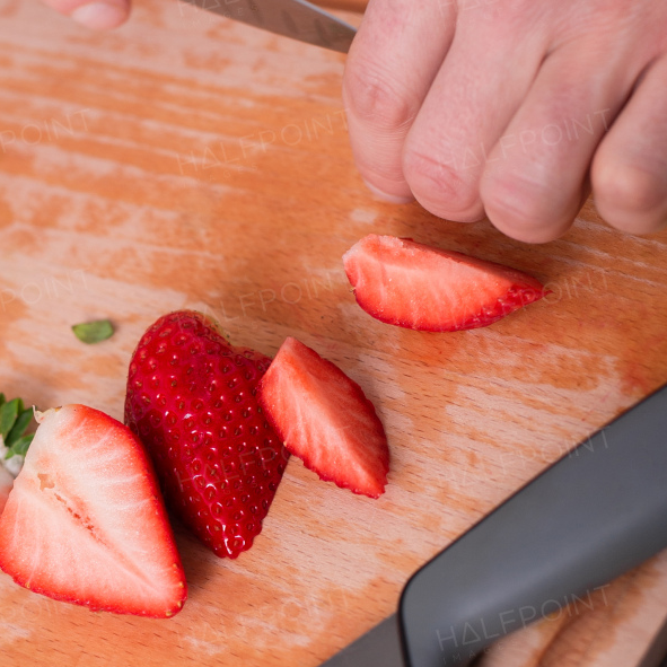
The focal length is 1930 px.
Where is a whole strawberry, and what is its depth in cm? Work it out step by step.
Pixel: (205, 429)
Endpoints: (169, 316), (243, 552)
Apparent size = sqrt((243 - 169)**2 + (552 - 316)**2) = 247 px
True size ~ 4.8 cm
Depth = focal length * true size / apparent size = 1930 * 4.8 / 247 = 37.5 cm
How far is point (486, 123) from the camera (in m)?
0.36
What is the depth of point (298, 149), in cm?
42.6
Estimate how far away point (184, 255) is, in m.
0.42
